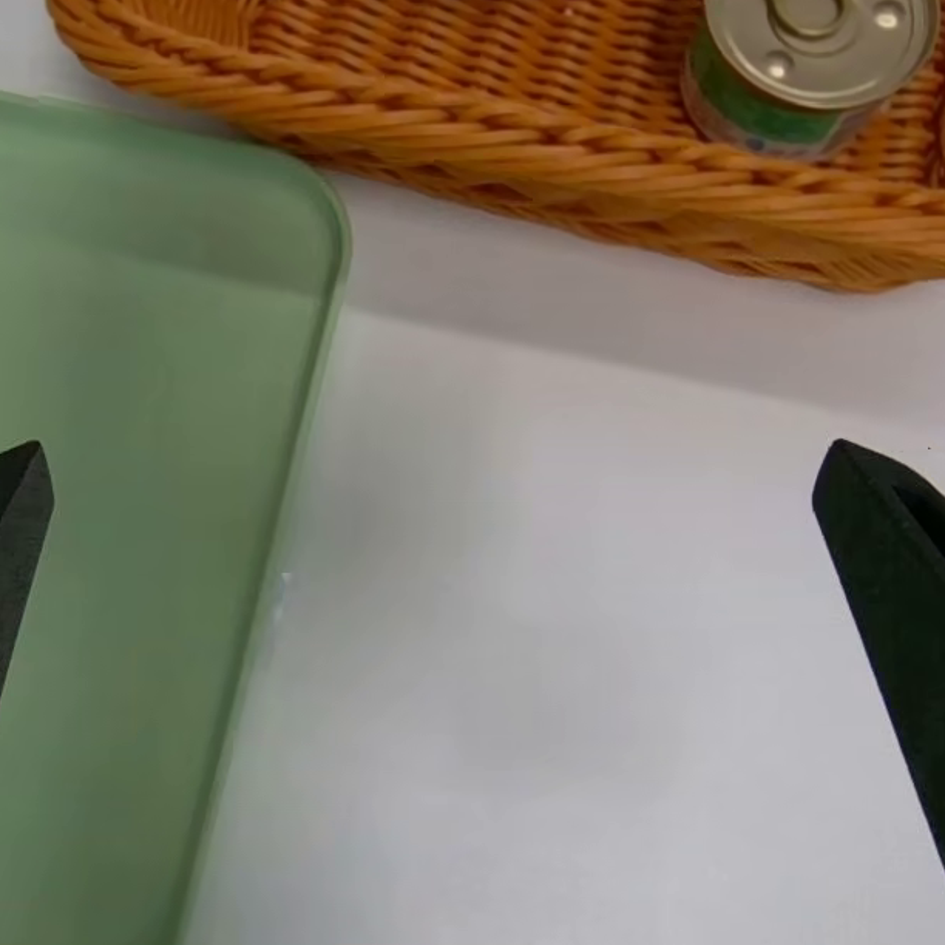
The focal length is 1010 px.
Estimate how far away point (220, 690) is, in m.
0.29
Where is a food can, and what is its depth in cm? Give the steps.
Position in the image: (819, 30)
Edges: (687, 57), (928, 57)
Span in pixels = 928 − 687 = 241 px
Physical span ≈ 6.6 cm
Depth = focal length × physical span ÷ span in pixels = 1010 × 6.6 ÷ 241 = 27.7 cm
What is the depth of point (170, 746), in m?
0.29
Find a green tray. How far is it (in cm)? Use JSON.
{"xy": [50, 269], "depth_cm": 31.7}
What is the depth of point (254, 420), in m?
0.31
